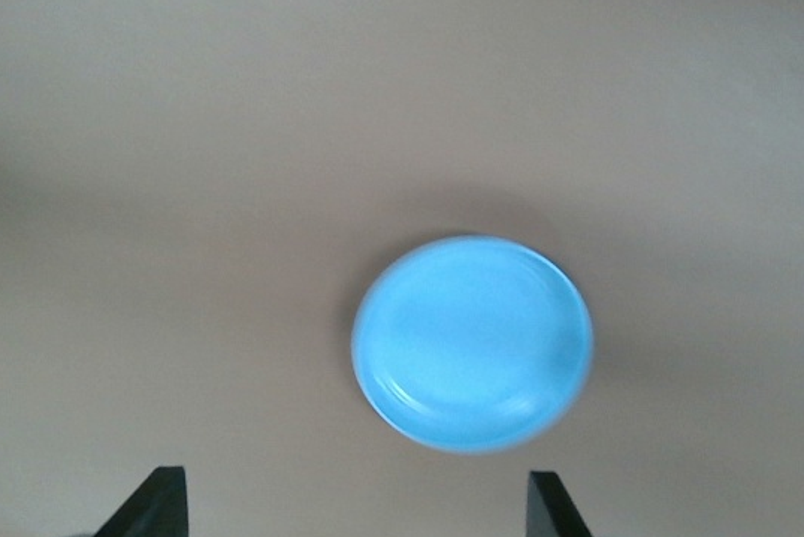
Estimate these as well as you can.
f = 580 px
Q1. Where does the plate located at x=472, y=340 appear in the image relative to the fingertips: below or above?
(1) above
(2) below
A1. 1

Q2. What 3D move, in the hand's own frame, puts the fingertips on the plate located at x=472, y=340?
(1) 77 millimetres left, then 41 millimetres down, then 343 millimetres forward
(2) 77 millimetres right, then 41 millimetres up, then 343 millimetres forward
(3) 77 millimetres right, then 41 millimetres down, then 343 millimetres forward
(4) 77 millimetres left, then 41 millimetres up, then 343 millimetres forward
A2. 3

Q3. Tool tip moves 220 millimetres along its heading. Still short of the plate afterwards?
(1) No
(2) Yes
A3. 2

